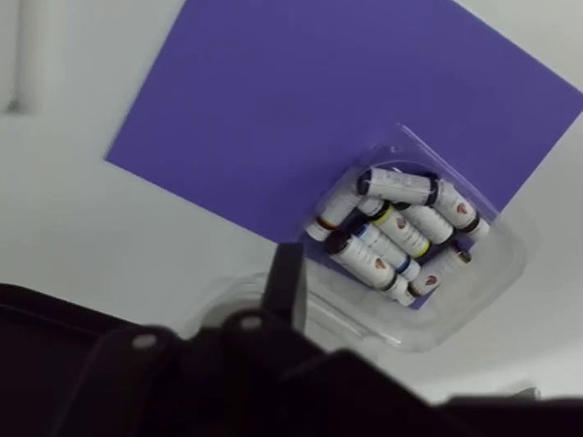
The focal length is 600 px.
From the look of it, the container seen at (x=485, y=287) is 58.3 cm from the camera.
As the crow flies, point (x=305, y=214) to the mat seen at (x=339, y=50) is 15.2 cm.
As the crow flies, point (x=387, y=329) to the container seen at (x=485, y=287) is 10.8 cm.
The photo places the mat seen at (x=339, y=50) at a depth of 46.8 cm.
